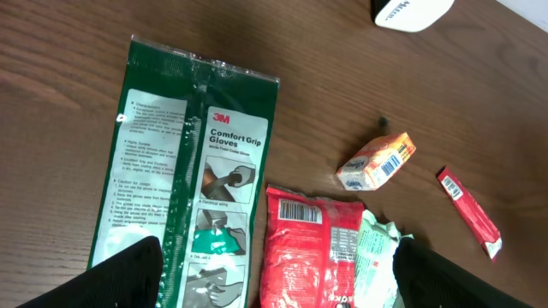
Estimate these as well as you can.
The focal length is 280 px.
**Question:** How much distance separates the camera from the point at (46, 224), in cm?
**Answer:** roughly 21.6 centimetres

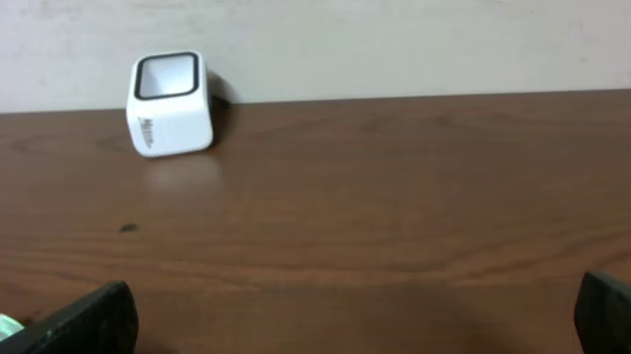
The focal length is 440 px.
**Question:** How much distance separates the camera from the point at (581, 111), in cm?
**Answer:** roughly 50.5 centimetres

